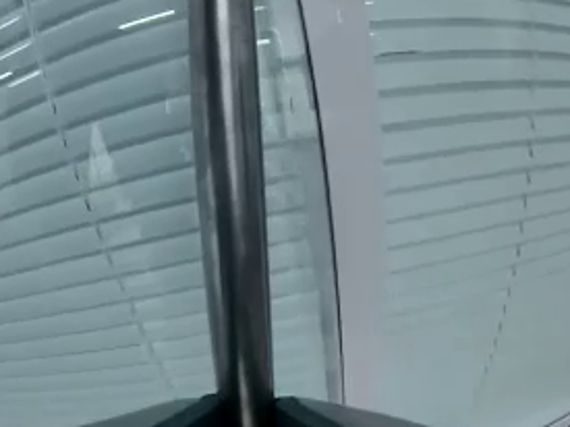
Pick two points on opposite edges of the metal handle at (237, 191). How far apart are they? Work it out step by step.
Actual size ≈ 2.0 cm
Edges: (197, 194), (263, 190)
Size in pixels = √((263 − 197)² + (194 − 190)²) = 66 px
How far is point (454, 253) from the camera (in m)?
0.200
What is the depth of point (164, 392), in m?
0.250
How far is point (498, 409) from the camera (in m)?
0.306
